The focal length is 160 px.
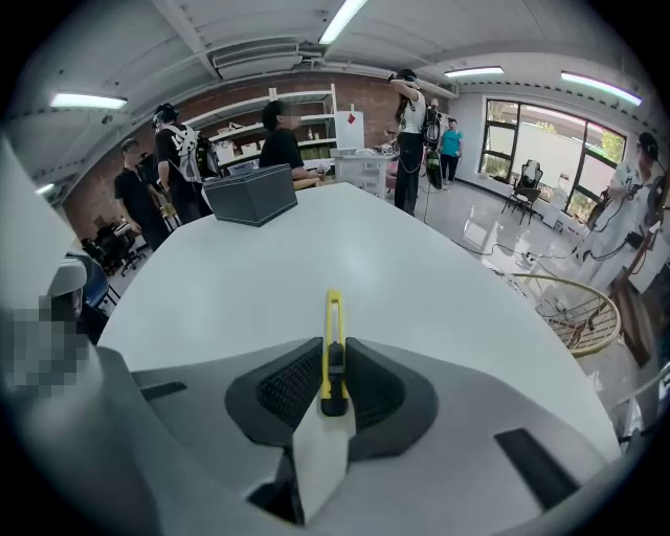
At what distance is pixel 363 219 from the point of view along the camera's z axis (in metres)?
0.262

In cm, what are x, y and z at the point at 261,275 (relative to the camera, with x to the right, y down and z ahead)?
(-8.9, 1.4, 17.7)

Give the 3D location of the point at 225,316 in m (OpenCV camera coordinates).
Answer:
(-0.111, 0.053, 0.135)

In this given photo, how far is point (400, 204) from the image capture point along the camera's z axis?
1.567 m

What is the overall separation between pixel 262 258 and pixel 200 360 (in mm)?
140

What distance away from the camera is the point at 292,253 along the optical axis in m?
0.204

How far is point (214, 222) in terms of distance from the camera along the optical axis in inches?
13.58

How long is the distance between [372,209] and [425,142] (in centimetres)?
151.3

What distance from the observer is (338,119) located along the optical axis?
2177 millimetres

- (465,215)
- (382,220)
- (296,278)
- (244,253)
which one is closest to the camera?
(296,278)

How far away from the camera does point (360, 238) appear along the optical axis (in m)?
0.217

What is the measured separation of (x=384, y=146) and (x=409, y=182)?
42.8cm

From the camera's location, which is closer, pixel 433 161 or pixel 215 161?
pixel 215 161

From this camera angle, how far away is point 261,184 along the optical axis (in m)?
0.249

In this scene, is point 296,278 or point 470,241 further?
point 470,241

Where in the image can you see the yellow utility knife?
[333, 341]

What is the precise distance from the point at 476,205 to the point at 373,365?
3.562m

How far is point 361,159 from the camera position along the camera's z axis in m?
1.314
